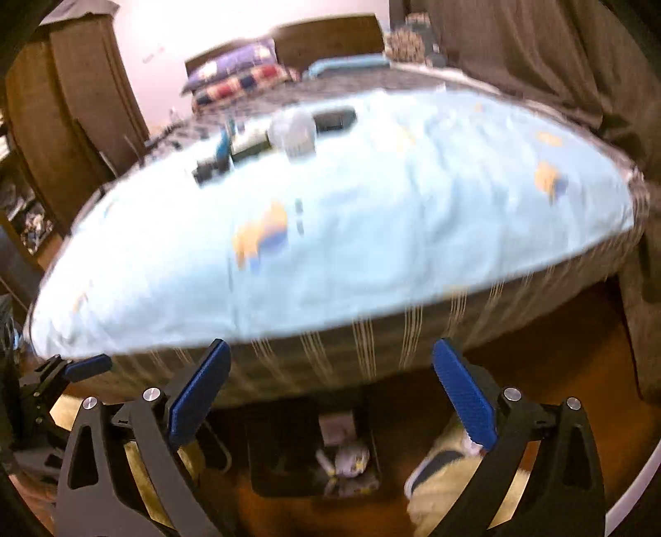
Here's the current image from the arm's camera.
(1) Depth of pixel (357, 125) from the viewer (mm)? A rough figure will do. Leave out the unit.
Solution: 326
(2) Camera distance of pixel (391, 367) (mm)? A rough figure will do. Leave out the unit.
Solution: 249
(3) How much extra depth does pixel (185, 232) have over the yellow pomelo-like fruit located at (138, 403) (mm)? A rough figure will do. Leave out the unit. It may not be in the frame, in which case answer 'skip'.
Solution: skip
